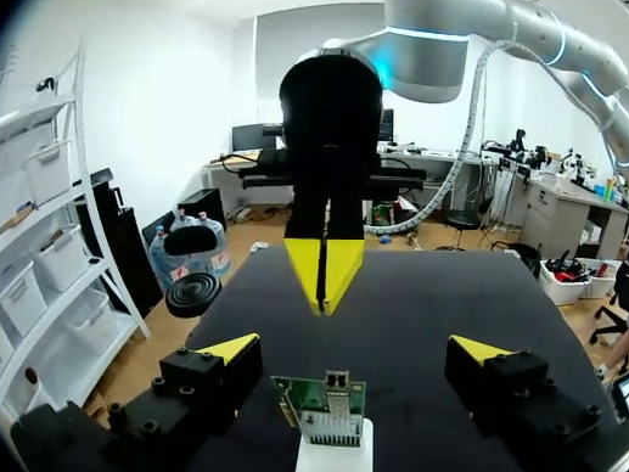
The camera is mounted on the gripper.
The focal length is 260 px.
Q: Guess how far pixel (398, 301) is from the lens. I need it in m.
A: 0.429 m.
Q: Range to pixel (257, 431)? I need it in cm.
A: 23.5 cm.
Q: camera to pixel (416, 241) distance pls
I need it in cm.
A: 223.1 cm.
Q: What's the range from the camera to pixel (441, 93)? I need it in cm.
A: 24.7 cm.
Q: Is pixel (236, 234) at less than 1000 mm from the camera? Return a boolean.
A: False
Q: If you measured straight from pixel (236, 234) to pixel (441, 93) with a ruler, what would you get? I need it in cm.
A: 260.4 cm.
